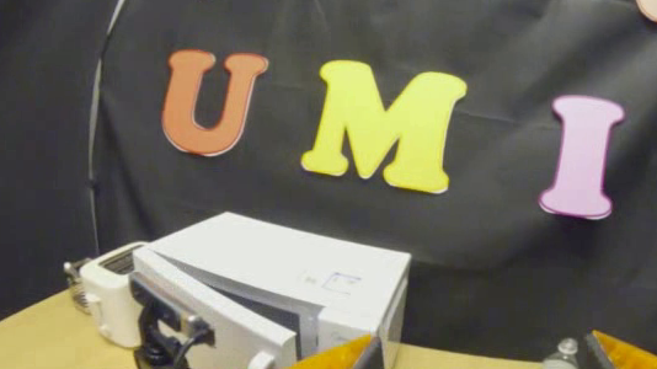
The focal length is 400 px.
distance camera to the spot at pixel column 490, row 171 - 826 mm.
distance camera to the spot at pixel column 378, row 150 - 924 mm.
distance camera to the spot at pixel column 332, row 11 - 926 mm.
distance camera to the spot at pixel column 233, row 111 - 1037 mm.
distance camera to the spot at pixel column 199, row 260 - 633 mm.
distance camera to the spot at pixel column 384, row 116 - 912 mm.
